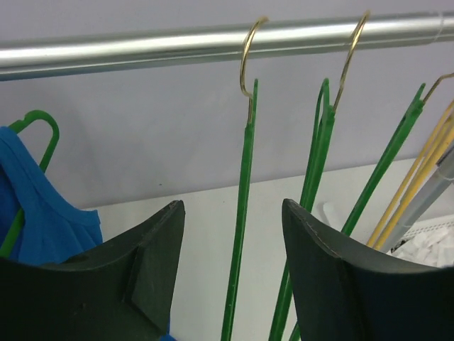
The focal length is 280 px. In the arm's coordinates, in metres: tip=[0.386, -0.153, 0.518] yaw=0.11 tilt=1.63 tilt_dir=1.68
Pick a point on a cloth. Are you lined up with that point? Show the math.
Cloth: at (59, 231)
Where the gripper would land, going straight down: below the picture
Error right in the picture ≈ -0.222 m
Error up in the picture ≈ 0.098 m
Picture right, in the arm's axes = (cos(yaw), sin(yaw)) = (cos(0.11), sin(0.11)) = (0.994, 0.110)
Picture up, in the arm's axes = (-sin(yaw), cos(yaw)) = (-0.110, 0.994)
Move = error right * picture right + error up * picture up = -0.222 * (0.994, 0.110) + 0.098 * (-0.110, 0.994) = (-0.231, 0.073) m
Goal = tip + move = (0.386, -0.153) + (-0.231, 0.073) = (0.155, -0.080) m
Length of the move = sqrt((-0.231)^2 + 0.073^2) = 0.242 m
Lined up (within 0.02 m)? 0.242 >= 0.02, so no
